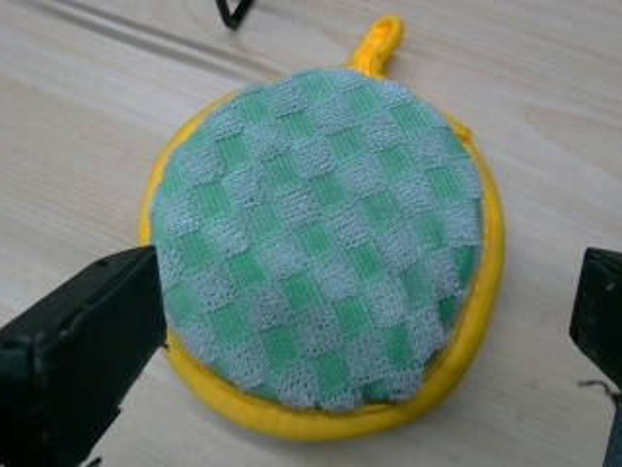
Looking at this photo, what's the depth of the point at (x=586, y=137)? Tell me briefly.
I'd estimate 157 mm.
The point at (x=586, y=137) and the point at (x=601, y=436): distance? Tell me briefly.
106 mm
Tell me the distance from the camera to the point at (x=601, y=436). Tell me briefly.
Somewhere near 130 mm.
